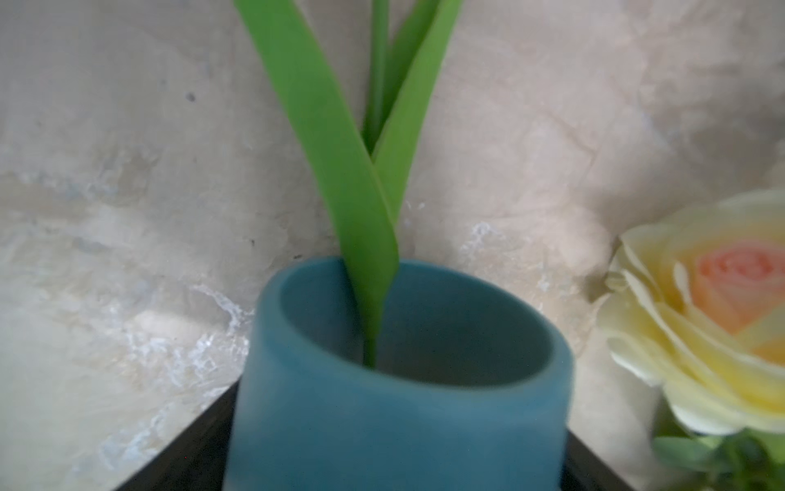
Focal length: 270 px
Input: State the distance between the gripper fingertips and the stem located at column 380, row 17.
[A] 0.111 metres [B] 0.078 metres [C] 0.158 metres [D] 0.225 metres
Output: [A] 0.111 metres
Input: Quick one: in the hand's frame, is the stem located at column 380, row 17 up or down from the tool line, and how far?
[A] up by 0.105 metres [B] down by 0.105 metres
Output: [A] up by 0.105 metres
